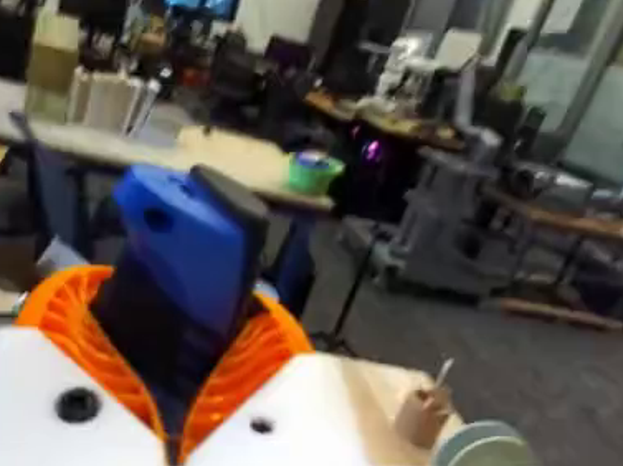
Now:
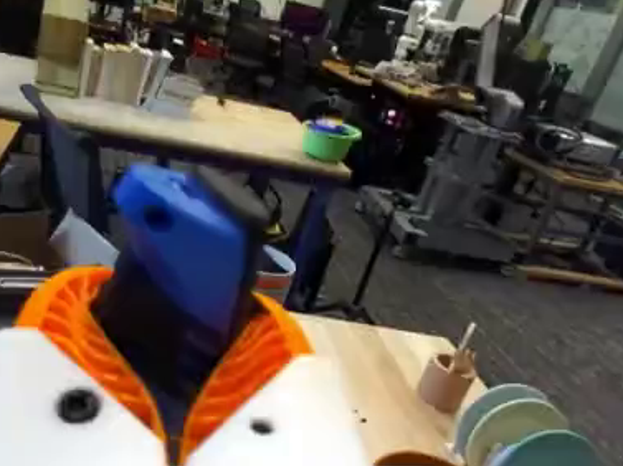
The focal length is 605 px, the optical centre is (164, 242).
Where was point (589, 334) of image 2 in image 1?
[563, 369]
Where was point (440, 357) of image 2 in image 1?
[417, 392]
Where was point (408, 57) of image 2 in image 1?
[389, 93]
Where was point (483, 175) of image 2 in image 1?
[461, 210]
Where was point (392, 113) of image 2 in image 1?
[373, 147]
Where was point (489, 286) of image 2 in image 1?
[467, 319]
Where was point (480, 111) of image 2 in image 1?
[458, 148]
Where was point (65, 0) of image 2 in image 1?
[55, 30]
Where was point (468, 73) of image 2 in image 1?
[447, 111]
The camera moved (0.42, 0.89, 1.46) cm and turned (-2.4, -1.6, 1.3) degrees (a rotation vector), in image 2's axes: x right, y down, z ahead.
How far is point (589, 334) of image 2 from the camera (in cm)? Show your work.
In image 1: (563, 369)
Lens distortion: small
With the camera's turn undone = (563, 369) rotated by (2.4, 1.6, -1.3) degrees = (587, 336)
Parallax in x = 587 - 589 = -2 px, too small to triangulate
Depth ≈ 338.7 cm
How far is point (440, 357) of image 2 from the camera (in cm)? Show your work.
In image 1: (417, 392)
Lens distortion: small
With the camera's turn undone = (417, 392) rotated by (2.4, 1.6, -1.3) degrees = (438, 361)
Parallax in y = 361 - 357 = 4 px, too small to triangulate
Depth ≈ 83.4 cm
